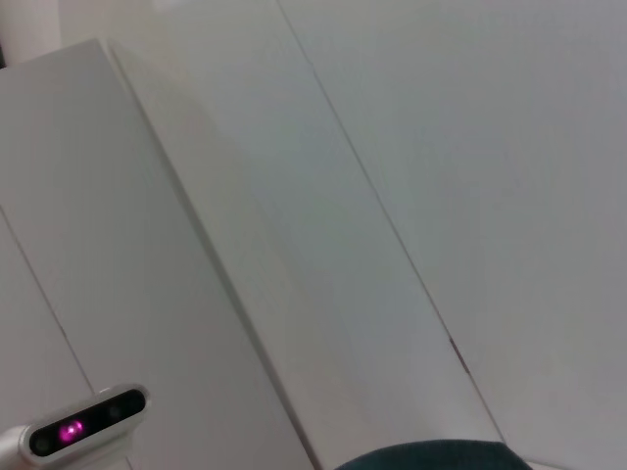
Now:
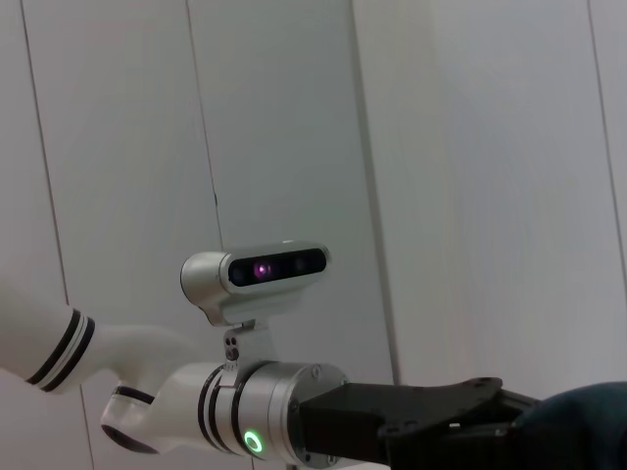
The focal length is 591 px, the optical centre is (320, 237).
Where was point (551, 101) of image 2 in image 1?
[326, 170]
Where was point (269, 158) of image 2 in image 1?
[109, 279]
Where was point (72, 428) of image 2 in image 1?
out of view
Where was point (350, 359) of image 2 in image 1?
[255, 446]
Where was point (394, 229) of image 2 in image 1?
[253, 306]
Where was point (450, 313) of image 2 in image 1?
[324, 371]
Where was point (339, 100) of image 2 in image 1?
[161, 202]
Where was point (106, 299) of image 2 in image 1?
out of view
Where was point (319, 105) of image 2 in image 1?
[144, 212]
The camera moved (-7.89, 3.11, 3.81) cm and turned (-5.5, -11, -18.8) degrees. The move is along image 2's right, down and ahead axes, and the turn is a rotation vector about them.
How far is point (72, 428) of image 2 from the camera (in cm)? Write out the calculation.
Same point in image 1: out of view, so can't triangulate
Depth by eye ≈ 132.8 cm
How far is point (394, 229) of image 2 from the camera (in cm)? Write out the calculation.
Same point in image 1: (253, 306)
Lens distortion: small
Corrected for the turn = (253, 306) rotated by (5.5, 11, 18.8) degrees = (356, 243)
Parallax in x = 356 − 394 = -38 px
Pixels from centre = 356 − 320 = 36 px
Depth = (focal length × move right − pixels from centre × move ahead) / parallax = (591 × (-7.89) − 36 × 3.81) / (-38) = (-4662.99 − 137.16) / (-38) = -4800.15 / (-38) = 126.3 cm
